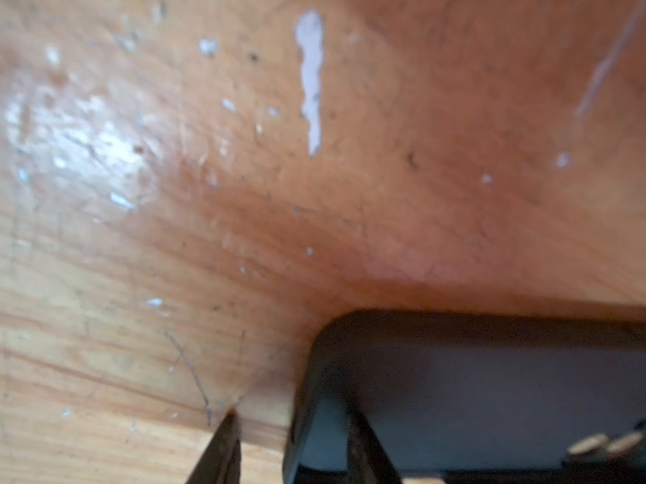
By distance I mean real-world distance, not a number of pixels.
How far from pixel (359,371) is pixel (169,320)? Tell me briefly.
Answer: Straight line: 1.9 inches.
the depth at pixel (169,320)? Answer in a sentence.
Answer: It's about 2.8 inches away.
Would you say pixel (469,213) is behind pixel (189,452), depth-wise, from the camera's view? True or false?
Answer: False.
i need the depth for pixel (428,352)
Answer in a sentence.
Answer: That's 3.2 inches.
Using depth, how far is pixel (568,152) from pixel (189,452)? Tell me briefly.
Answer: roughly 4.9 inches
